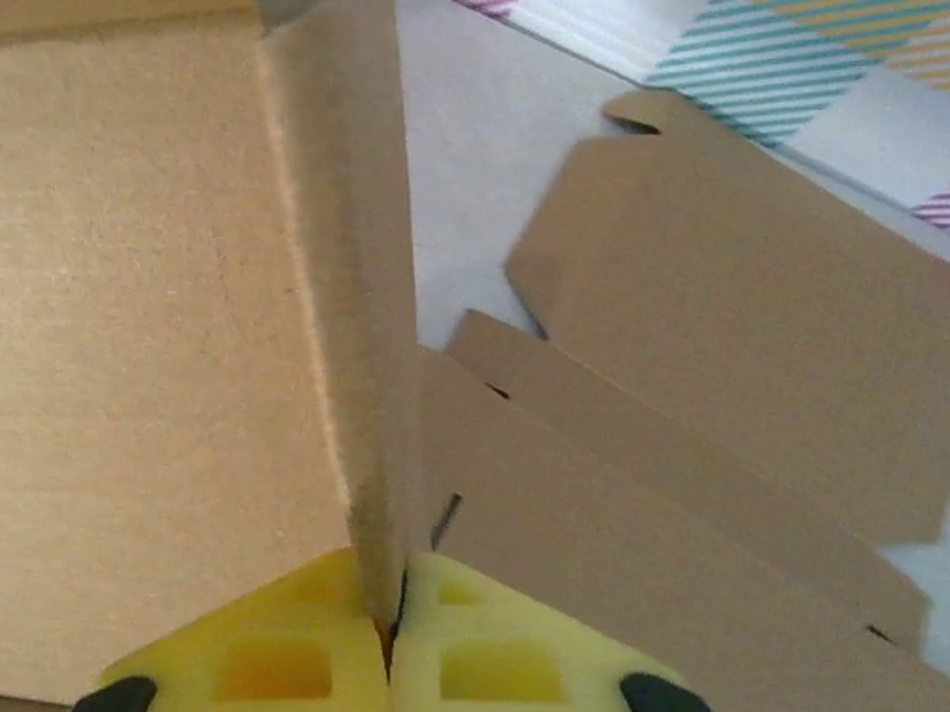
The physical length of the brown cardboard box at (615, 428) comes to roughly 26.7 cm.
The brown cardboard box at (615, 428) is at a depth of 35.5 cm.
